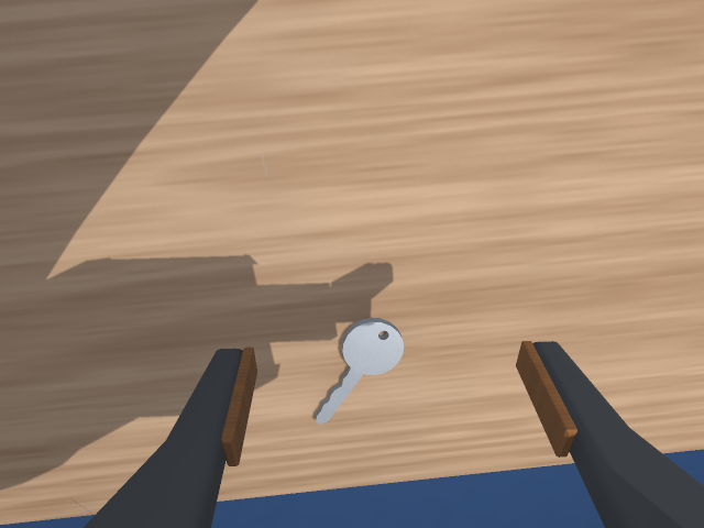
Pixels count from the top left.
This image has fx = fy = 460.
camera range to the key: 18 centimetres.
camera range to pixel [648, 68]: 15 centimetres.
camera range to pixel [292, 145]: 15 centimetres.
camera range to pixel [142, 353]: 17 centimetres.
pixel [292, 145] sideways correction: 3 centimetres to the left.
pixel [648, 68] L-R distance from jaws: 9 centimetres to the right.
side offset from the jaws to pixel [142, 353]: 9 centimetres to the left.
